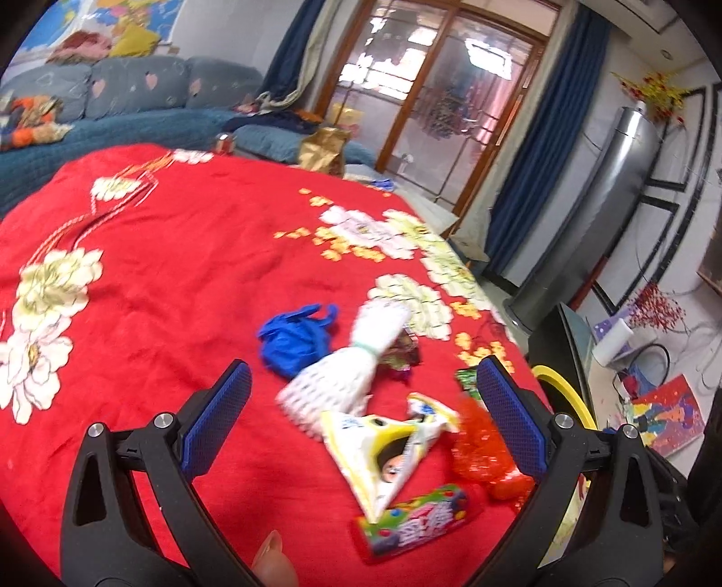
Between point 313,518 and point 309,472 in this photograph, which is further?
point 309,472

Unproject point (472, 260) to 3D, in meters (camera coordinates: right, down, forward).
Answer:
(0.723, -0.173, 1.697)

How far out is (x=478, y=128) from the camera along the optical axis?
1.921 metres

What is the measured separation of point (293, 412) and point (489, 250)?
200.0 centimetres

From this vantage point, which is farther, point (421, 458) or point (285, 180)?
point (285, 180)

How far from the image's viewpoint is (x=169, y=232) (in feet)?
0.871

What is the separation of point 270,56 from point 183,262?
3.182 meters

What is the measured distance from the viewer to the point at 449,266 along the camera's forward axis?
458mm

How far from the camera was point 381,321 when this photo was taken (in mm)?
224

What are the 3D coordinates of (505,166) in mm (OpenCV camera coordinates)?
(999, -833, 1606)

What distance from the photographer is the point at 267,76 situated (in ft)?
6.177

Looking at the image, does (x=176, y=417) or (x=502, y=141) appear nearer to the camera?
(x=176, y=417)

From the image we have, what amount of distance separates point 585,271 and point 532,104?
120.3 cm

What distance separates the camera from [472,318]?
1.168 feet

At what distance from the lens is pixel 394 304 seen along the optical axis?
245 millimetres

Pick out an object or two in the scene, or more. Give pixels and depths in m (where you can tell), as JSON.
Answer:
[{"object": "white foam net", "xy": [334, 379]}, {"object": "colourful candy box", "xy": [415, 519], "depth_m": 0.118}, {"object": "red flowered blanket", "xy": [181, 234], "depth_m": 0.269}, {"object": "yellow-white wrapper", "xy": [379, 451], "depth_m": 0.150}, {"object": "blue bag", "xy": [293, 338], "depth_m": 0.203}]

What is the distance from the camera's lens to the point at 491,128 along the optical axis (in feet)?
6.100

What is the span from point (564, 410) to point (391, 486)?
531 mm
